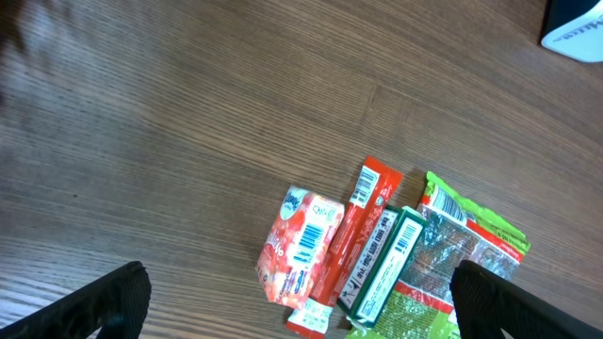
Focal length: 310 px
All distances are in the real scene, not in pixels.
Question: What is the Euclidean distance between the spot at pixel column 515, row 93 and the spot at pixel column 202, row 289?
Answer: 0.337 m

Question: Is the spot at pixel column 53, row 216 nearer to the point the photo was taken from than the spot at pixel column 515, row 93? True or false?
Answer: true

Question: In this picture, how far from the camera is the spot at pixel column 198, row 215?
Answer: 0.224 m

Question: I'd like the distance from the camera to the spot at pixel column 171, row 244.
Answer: 0.220 m

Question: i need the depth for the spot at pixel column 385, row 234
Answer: 0.238 m

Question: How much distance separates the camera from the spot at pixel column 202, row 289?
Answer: 0.228 m

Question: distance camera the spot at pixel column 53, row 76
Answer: 0.194 m

